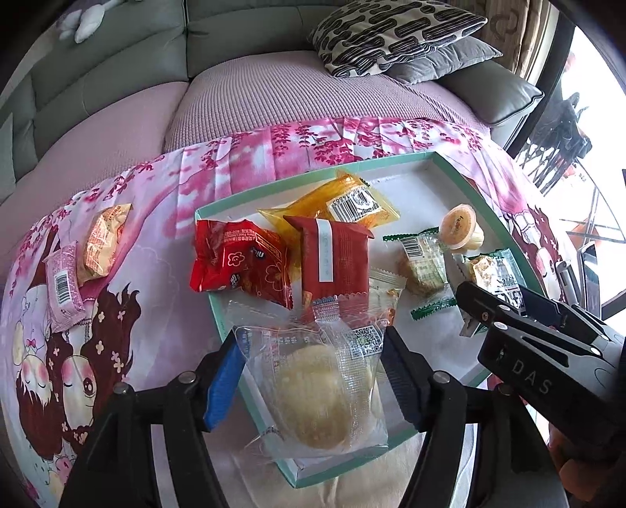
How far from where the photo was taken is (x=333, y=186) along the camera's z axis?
184mm

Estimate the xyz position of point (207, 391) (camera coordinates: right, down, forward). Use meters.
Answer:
(-0.037, 0.043, 0.071)

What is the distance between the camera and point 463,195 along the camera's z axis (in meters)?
0.243

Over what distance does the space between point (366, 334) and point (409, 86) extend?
57.5 cm

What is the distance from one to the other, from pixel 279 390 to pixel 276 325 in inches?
1.19

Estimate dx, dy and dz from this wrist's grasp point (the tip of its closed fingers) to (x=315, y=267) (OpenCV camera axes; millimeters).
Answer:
(2, -36, 11)

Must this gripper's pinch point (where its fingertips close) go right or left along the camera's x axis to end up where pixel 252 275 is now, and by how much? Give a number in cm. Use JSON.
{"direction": "left", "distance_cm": 4.2}

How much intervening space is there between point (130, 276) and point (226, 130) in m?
0.265

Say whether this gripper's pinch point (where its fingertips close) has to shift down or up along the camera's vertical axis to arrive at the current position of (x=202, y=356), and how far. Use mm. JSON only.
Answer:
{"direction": "down", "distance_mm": 33}

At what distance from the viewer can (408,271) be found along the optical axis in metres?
0.186

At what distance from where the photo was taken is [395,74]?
395mm

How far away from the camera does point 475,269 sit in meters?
0.137

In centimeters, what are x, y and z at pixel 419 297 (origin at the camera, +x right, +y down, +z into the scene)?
(9.2, 2.4, 19.1)

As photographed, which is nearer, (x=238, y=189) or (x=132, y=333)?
(x=132, y=333)

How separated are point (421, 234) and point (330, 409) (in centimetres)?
17.0

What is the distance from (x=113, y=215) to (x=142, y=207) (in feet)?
0.141

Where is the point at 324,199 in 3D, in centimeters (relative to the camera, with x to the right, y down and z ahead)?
(0.9, -5.2, 17.6)

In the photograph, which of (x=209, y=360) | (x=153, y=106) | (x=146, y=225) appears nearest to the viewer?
(x=209, y=360)

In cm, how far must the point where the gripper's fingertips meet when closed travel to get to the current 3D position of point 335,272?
3.7

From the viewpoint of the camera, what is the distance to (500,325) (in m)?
0.078

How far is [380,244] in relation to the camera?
0.704 feet

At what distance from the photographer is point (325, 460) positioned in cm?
13.4

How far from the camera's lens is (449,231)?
20.9cm

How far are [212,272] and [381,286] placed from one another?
122mm

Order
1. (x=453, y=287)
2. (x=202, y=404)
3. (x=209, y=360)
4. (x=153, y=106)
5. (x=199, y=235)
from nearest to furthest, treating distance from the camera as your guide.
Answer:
(x=202, y=404) → (x=209, y=360) → (x=453, y=287) → (x=199, y=235) → (x=153, y=106)

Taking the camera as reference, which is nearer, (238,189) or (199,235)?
(199,235)

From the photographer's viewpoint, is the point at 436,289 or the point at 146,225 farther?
the point at 146,225
